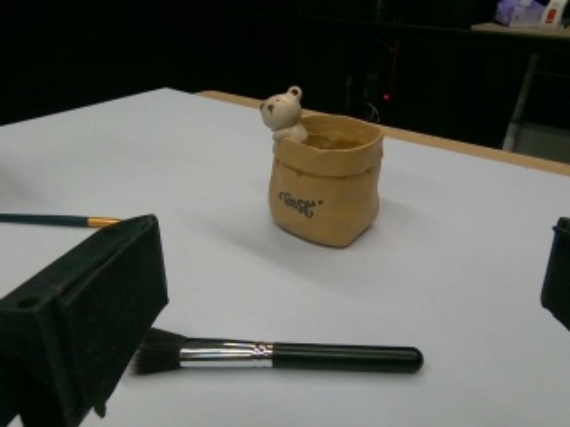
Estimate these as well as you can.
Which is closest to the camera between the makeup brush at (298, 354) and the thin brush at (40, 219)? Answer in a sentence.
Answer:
Measured from the camera, the closer of the makeup brush at (298, 354) and the thin brush at (40, 219) is the makeup brush.
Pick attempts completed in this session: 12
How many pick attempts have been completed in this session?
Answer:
12 pick attempts.
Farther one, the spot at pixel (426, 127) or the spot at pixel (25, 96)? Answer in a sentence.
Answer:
Comparing the spot at pixel (426, 127) with the spot at pixel (25, 96), the object at greater depth is the spot at pixel (426, 127).
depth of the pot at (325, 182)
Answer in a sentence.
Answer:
From the lens, the pot at (325, 182) is about 254 millimeters away.
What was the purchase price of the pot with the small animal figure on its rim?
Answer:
The photo cannot show that.
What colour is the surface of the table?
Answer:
The surface of the table is white.
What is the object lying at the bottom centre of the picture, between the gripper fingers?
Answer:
A makeup brush.
